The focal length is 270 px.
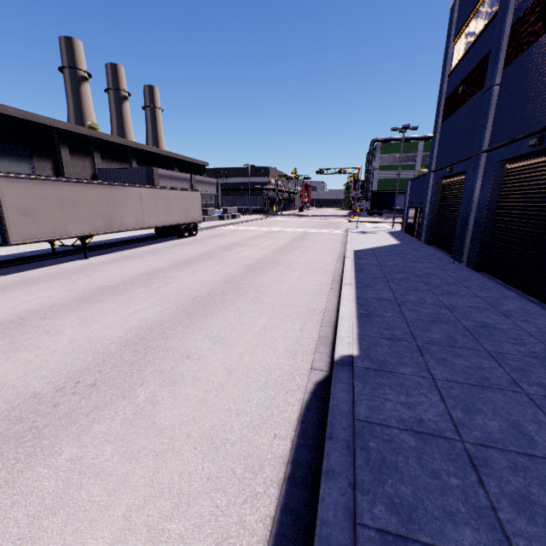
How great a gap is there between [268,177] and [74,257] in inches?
2175

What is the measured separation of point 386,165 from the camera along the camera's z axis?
2271 inches

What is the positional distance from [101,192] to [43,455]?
14.7m

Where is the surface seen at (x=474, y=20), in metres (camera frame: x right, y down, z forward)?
(10.63, -13.28, 14.38)

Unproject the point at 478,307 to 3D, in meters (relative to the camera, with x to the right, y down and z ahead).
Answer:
(5.63, 0.95, 7.50)

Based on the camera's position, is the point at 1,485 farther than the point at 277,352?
No

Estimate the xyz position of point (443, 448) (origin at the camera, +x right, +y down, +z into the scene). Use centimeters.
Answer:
(198, 203, 317)

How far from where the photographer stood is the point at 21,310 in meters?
7.72

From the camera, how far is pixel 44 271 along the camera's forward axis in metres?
11.9

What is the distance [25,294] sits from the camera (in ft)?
29.4

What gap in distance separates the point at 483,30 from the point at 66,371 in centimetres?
2073

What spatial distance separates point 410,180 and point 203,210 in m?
26.2

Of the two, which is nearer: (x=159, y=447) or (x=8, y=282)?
(x=159, y=447)

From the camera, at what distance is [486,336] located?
5.86m

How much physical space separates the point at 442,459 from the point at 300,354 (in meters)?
2.91

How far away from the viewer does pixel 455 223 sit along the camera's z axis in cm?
1534

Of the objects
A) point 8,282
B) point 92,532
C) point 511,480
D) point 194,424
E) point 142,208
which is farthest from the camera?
point 142,208

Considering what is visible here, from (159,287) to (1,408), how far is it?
602 cm

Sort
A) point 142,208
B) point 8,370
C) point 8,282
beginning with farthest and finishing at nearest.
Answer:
point 142,208, point 8,282, point 8,370

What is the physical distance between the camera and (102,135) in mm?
32688

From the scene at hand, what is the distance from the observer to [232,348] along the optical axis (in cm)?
580

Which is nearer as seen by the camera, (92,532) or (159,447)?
(92,532)

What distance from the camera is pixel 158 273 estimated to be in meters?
11.8
